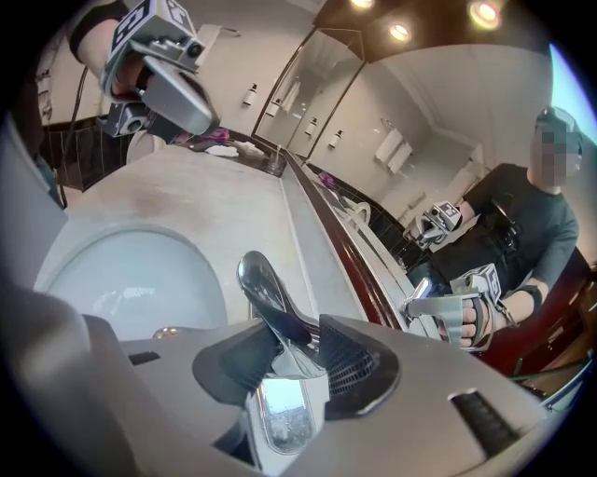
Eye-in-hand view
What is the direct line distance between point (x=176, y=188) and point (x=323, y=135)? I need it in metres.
1.218

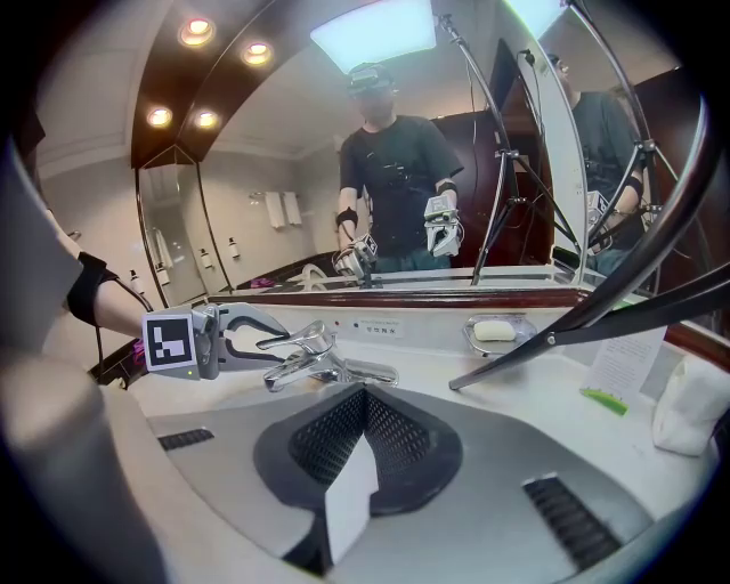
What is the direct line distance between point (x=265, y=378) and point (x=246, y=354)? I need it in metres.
0.050

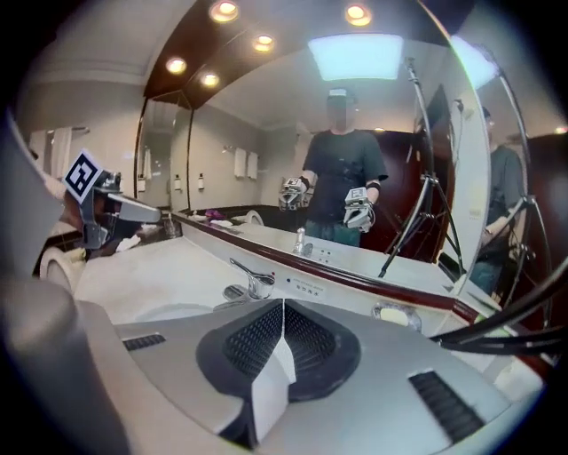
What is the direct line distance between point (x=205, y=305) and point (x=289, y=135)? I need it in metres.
2.109

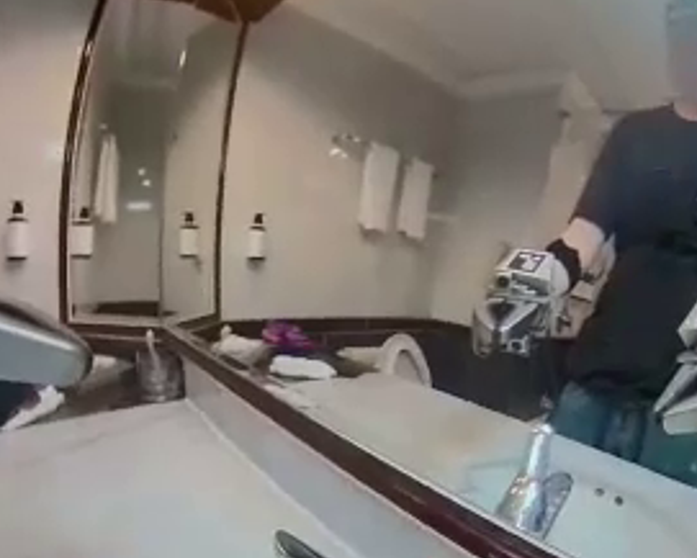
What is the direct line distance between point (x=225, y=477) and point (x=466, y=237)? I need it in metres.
1.689

